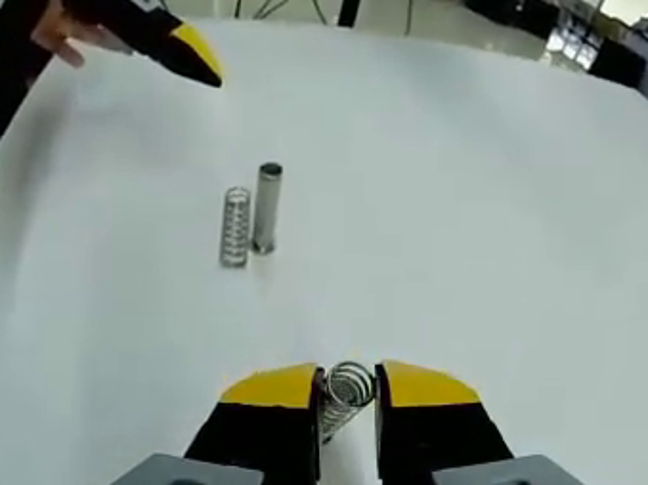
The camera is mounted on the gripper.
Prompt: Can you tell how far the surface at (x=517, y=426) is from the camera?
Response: 0.182m.

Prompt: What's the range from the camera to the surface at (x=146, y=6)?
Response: 0.201m.

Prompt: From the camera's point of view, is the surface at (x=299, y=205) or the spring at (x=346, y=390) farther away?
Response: The surface at (x=299, y=205).

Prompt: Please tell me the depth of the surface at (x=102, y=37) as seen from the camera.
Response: 0.227m.

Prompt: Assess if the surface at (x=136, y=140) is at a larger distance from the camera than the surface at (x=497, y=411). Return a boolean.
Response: True

